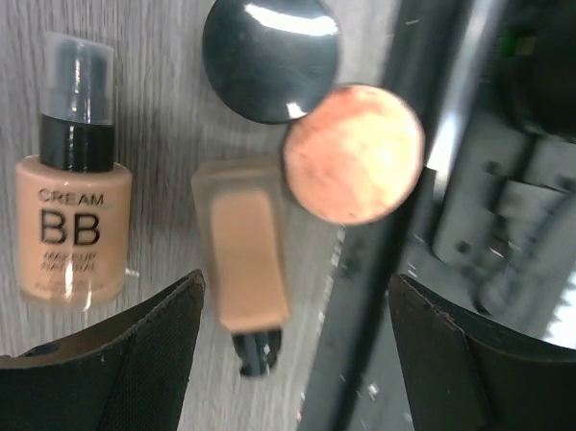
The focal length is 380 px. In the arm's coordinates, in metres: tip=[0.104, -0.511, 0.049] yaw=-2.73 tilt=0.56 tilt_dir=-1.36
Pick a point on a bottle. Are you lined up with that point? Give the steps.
Bottle: pixel (73, 192)
Spot straight below the gripper: (291, 247)
Error right in the image ≈ -0.077 m
Error up in the image ≈ 0.037 m
Image right, in the arm's axes = (cos(yaw), sin(yaw)) = (cos(-2.73), sin(-2.73)) = (-0.916, -0.400)
Image up, in the arm's axes = (-sin(yaw), cos(yaw)) = (0.400, -0.916)
Move = error right × image right + error up × image up = -0.077 × (-0.916, -0.400) + 0.037 × (0.400, -0.916) = (0.085, -0.003) m
New position = tip + move = (0.104, -0.511) + (0.085, -0.003) = (0.189, -0.514) m
Distance to move = √(0.085² + (-0.003)²) = 0.085 m
Lined up (within 0.02 m)? 0.085 ≥ 0.02, so no
